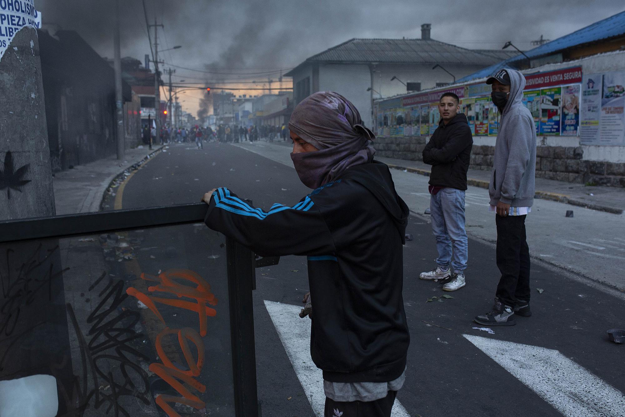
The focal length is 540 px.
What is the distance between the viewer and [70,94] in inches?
725

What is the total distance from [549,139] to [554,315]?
10501 mm

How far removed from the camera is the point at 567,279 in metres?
5.75

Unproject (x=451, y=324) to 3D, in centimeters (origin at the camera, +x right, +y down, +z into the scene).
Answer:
(115, 95, 446)

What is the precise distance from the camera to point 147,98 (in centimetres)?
6028

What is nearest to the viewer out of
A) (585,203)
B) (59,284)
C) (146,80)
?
(59,284)

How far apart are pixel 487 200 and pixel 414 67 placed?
27653mm

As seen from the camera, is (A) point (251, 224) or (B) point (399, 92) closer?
(A) point (251, 224)

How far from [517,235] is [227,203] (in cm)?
315

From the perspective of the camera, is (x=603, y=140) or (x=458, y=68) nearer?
(x=603, y=140)

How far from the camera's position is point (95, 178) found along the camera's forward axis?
14523 mm

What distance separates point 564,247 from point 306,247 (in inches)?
256

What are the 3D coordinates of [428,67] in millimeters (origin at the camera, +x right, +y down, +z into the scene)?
(8053, -9814, 37594)

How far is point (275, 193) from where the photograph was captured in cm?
1193

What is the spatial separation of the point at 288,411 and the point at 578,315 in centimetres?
291

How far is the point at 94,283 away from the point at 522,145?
339 centimetres

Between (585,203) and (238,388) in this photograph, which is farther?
(585,203)

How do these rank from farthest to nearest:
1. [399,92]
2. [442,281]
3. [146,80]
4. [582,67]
[146,80] → [399,92] → [582,67] → [442,281]

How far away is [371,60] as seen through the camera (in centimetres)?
3650

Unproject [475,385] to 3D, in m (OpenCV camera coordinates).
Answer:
(1.03, 1.13, 3.44)

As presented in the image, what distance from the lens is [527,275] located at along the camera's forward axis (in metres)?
4.46

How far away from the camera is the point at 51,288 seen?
1.61m

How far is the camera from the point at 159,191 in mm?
12273
